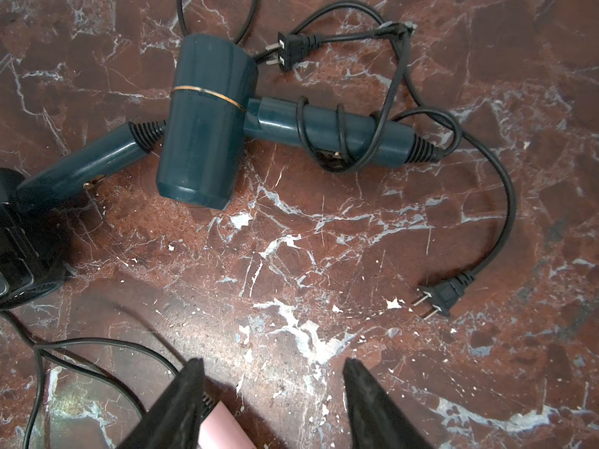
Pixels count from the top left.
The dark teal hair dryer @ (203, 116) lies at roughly 18.4 centimeters from the camera.
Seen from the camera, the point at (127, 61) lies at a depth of 25.2 centimeters.
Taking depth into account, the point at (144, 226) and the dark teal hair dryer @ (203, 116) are 13.3 centimeters apart.
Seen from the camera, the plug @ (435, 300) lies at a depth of 22.1 centimeters.
